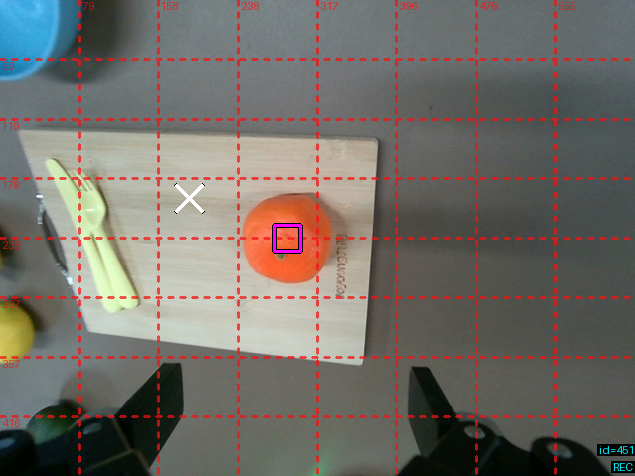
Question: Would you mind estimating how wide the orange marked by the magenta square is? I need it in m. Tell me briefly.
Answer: The orange marked by the magenta square: about 0.072 metres.

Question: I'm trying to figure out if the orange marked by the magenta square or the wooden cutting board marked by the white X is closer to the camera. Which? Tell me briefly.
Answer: It's the orange.

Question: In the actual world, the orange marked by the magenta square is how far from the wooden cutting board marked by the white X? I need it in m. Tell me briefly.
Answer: 0.121 metres

